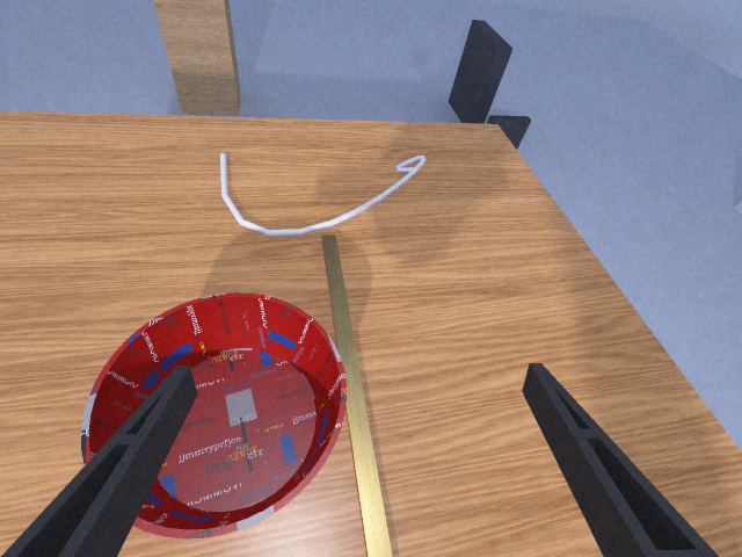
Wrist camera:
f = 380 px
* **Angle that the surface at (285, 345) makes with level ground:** 72 degrees
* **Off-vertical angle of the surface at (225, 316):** 14 degrees
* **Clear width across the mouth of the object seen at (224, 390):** 4.2 inches
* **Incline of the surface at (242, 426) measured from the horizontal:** 0 degrees
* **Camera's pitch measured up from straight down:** 40 degrees
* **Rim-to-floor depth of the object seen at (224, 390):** 1.6 inches
